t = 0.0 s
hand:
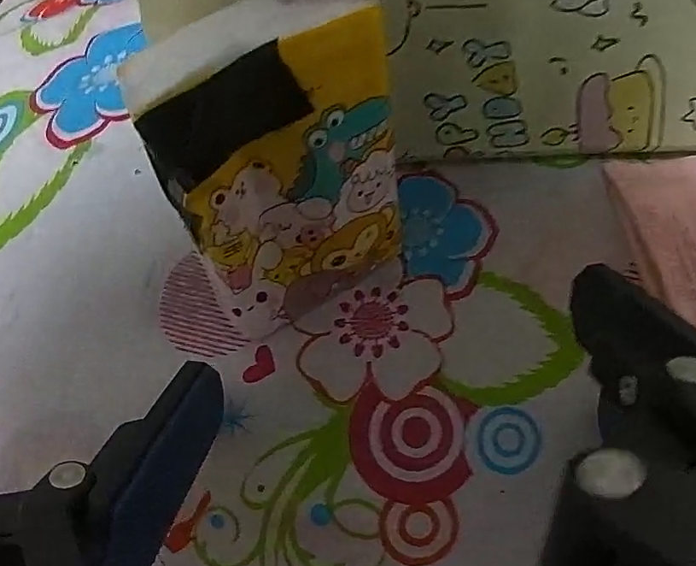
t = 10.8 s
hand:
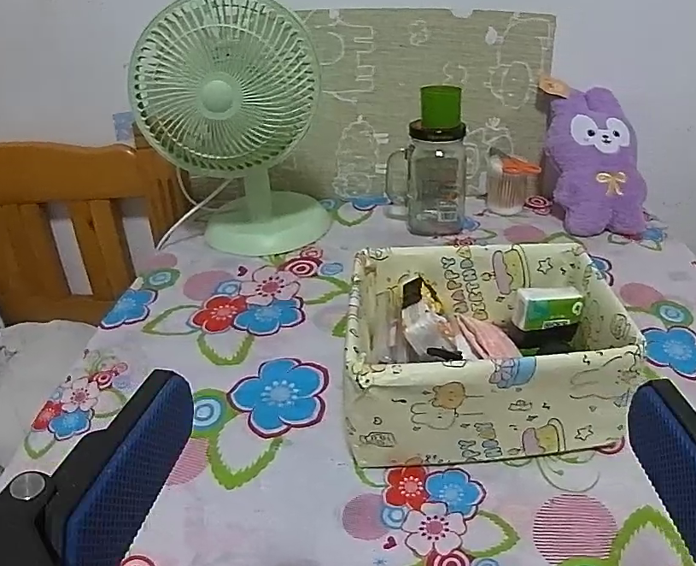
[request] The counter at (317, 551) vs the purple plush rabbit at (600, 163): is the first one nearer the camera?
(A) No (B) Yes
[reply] B
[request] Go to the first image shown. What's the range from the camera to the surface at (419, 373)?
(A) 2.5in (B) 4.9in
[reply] B
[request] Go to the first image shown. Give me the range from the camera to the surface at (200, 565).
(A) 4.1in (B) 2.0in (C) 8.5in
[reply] A
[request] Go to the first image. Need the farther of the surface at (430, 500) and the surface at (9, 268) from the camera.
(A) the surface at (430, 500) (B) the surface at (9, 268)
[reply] B
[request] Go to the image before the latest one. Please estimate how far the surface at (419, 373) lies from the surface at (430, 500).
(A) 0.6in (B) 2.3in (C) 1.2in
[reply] C
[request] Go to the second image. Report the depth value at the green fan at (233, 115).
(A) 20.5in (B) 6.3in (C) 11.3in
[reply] A
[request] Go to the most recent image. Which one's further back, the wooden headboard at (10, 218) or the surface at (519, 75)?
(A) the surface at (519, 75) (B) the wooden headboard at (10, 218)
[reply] B
